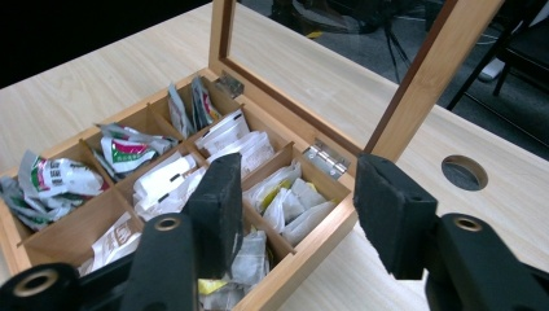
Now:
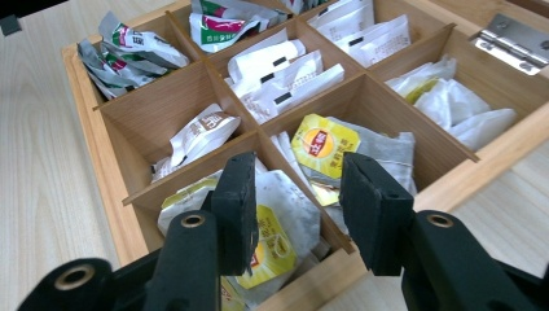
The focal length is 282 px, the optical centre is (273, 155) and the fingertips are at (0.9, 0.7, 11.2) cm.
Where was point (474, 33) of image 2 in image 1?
[305, 148]
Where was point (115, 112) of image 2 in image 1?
[38, 242]
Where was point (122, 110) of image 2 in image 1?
[44, 239]
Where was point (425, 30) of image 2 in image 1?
[279, 142]
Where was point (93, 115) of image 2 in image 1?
[18, 252]
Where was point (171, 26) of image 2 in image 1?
[85, 150]
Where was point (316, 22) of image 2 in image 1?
[202, 141]
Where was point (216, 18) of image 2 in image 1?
[123, 142]
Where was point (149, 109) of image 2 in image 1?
[70, 231]
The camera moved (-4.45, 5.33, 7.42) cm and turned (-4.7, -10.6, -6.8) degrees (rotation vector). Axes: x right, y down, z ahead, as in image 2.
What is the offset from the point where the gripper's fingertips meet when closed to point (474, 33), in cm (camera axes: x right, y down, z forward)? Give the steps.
In image 1: (305, 148)
Lens distortion: small
Corrected for the turn = (305, 148) rotated by (4.7, 10.6, 6.8) degrees = (362, 131)
Disparity in x = 362 - 474 = -112 px
Pixels from centre = 362 - 273 = 89 px
Depth = (focal length * move right - pixels from centre * move ahead) / disparity = (282 * (-4.45) - 89 * 7.42) / (-112) = (-1254.9 - 660.38) / (-112) = -1915.28 / (-112) = 17.1 cm
Right of the camera ~ 12.3 cm
Down from the camera ~ -7.5 cm
From the fingertips = (right, down, depth) - fingertips = (12.3, -7.5, 17.1) - (0.9, 0.7, 11.2) = (11.4, -8.2, 5.9) cm
If I closed now, would that point be between the fingertips? no
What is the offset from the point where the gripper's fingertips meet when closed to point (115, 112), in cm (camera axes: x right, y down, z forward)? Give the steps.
In image 1: (38, 242)
Lens distortion: small
Corrected for the turn = (38, 242) rotated by (4.7, 10.6, 6.8) degrees = (112, 187)
Disparity in y = 187 - 112 = 75 px
Pixels from centre = 187 - 155 = 32 px
Depth = (focal length * move down - pixels from centre * move ahead) / disparity = (282 * 5.33 - 32 * 7.42) / 75 = (1503.06 - 237.44) / 75 = 1265.62 / 75 = 16.9 cm
Right of the camera = (x - centre x) * depth / focal length = (115 - 273) * 16.9 / 282 = -9.5 cm
Down from the camera = (y - centre y) * depth / focal length = (112 - 155) * 16.9 / 282 = -2.6 cm
From the fingertips = (right, down, depth) - fingertips = (-9.5, -2.6, 16.9) - (0.9, 0.7, 11.2) = (-10.4, -3.3, 5.7) cm
If I closed now, would that point be between the fingertips? no
